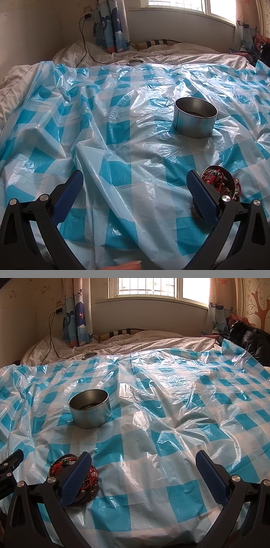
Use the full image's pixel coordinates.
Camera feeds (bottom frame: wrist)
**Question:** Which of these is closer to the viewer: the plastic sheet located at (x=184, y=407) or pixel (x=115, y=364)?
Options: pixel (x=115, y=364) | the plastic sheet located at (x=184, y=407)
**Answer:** the plastic sheet located at (x=184, y=407)

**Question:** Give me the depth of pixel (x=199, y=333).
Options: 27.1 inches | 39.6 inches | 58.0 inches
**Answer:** 39.6 inches

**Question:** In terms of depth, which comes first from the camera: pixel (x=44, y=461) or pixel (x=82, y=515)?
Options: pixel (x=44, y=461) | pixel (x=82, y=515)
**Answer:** pixel (x=82, y=515)

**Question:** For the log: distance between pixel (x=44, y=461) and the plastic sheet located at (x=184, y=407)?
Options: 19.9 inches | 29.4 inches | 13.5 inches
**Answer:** 13.5 inches

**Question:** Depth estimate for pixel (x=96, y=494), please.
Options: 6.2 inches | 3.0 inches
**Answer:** 6.2 inches

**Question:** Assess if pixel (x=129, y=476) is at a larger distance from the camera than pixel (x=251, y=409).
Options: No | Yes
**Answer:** No

